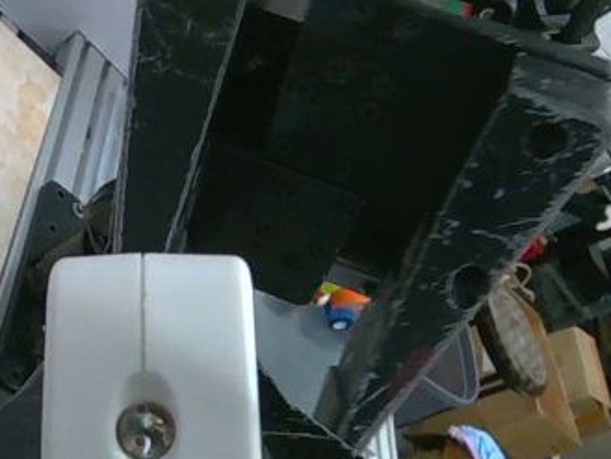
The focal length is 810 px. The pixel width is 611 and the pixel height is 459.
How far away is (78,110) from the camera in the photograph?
2.431 feet

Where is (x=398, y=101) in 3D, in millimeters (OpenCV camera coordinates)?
(18, -27, 174)

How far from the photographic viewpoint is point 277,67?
0.603ft

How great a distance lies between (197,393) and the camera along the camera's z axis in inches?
3.20

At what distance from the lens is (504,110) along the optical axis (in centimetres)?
15.7

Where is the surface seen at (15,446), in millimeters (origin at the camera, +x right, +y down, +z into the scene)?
(-33, 25, 86)

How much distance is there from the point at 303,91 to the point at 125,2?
658mm

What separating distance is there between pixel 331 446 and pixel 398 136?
0.10m

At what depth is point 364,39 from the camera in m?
0.17

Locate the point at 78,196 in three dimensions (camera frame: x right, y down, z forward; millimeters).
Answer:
(-199, -30, 684)

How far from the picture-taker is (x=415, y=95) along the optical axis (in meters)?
0.17

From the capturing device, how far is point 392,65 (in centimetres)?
16.9

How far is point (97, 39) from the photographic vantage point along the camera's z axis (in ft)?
2.64

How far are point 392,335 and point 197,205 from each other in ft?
0.20

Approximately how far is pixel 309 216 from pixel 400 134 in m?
0.03

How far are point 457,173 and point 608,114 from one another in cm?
2.8

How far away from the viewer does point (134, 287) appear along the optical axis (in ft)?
0.28

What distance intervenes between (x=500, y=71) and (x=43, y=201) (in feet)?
1.74
